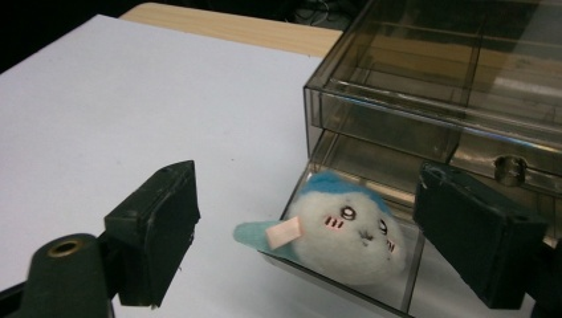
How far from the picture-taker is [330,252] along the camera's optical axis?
133 millimetres

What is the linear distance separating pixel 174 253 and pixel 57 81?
1.415 feet

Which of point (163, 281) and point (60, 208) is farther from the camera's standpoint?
point (60, 208)

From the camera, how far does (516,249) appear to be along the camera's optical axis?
0.06 metres

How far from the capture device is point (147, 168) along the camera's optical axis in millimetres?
271

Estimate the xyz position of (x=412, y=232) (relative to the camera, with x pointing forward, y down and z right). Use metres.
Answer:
(0.203, 0.052, 0.094)

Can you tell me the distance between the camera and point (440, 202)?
7.7 centimetres

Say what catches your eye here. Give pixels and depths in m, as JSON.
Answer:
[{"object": "blue cap", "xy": [332, 183], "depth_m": 0.155}]

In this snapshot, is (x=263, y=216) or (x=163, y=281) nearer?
(x=163, y=281)

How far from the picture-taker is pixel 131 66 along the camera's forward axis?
0.39m

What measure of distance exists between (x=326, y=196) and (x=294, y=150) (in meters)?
0.12

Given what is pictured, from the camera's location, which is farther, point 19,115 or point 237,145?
point 19,115

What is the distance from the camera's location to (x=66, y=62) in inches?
16.25

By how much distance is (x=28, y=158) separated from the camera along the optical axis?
30.0cm

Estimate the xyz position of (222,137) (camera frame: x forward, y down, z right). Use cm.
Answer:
(28.5, -2.1, -5.8)

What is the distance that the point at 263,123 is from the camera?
28.9 cm

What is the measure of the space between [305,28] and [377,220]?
360 mm

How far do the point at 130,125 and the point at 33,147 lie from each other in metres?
0.11
